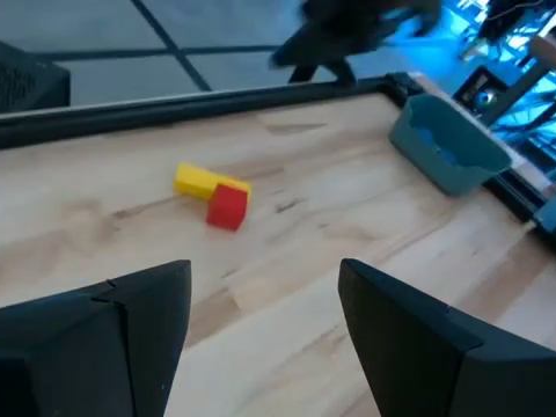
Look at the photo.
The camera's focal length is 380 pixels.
Q: The red cube: how wide?
A: 3.3 centimeters
Q: How distant is the yellow block at (196, 181) from the red cube at (229, 202)?
A: 4.3 centimeters
